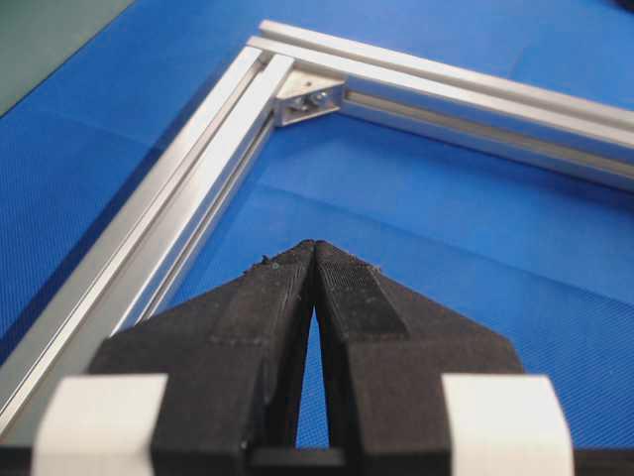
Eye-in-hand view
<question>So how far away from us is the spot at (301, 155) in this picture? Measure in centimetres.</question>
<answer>Approximately 34.0 centimetres.</answer>
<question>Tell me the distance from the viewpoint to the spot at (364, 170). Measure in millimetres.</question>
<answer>Maybe 335 millimetres.</answer>
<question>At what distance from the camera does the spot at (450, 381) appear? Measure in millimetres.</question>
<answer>That's 69 millimetres.</answer>
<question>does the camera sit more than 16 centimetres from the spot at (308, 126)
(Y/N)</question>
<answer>Y.</answer>
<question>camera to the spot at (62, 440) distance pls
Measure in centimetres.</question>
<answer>I'd say 6.2 centimetres.</answer>
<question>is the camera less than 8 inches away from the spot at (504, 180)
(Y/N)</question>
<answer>N.</answer>
